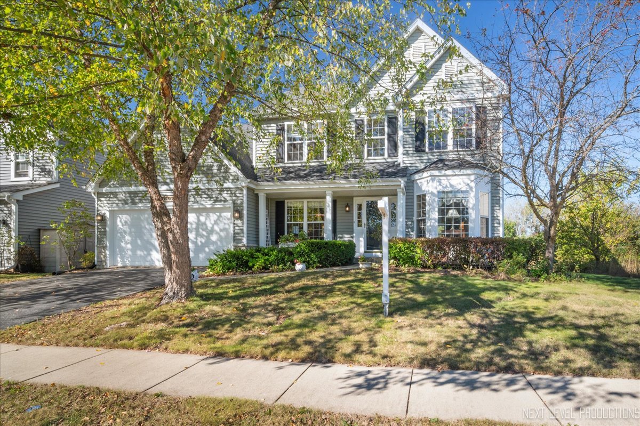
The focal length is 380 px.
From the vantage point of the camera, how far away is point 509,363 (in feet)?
15.7

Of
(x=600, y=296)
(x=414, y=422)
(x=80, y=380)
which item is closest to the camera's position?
(x=414, y=422)

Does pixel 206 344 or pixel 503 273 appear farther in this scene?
pixel 503 273

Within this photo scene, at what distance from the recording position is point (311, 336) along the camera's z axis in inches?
232

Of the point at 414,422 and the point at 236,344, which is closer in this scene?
the point at 414,422

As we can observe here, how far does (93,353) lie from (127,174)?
636 centimetres

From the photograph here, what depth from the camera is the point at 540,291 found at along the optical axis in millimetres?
7941

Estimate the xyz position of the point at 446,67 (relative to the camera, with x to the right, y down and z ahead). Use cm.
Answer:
(468, -538, 1412)

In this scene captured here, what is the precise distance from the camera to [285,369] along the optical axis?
4.86 metres

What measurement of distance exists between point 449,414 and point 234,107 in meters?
8.11

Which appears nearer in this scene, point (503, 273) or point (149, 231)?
point (503, 273)

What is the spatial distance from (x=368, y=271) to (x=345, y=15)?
631 centimetres

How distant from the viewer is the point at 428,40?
48.7 ft

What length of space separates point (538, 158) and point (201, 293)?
877cm

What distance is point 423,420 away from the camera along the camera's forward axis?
11.4 feet

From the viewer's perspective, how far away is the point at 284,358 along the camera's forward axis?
5234 mm

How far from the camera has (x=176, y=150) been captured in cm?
763

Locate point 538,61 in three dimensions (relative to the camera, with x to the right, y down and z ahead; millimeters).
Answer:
(5325, -3697, 9297)

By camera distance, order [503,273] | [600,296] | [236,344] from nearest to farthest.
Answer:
[236,344] → [600,296] → [503,273]

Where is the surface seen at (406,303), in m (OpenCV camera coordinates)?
(1.65, 1.73, 7.30)

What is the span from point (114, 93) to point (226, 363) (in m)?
7.09

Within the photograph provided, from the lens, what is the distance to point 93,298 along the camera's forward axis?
29.3 ft

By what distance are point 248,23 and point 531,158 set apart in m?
7.41
